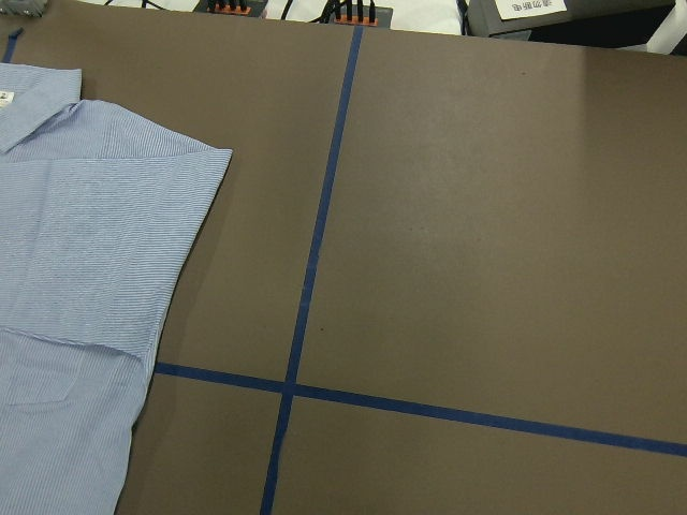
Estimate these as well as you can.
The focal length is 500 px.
Comparing pixel 120,94 and pixel 63,308, the more distant object is pixel 120,94.
The distance between the lens and pixel 509,184 is 19.5 inches.
Looking at pixel 484,356 and pixel 671,31, the camera sits closer to pixel 484,356.
The picture puts pixel 483,489 at a depth of 16.4 inches.
The straight-line distance between pixel 509,184 and pixel 671,31 is 13.5 inches.
The depth of pixel 141,233 is 19.6 inches.
The real-world distance between pixel 63,308 and pixel 141,233 is approximately 4.0 inches.
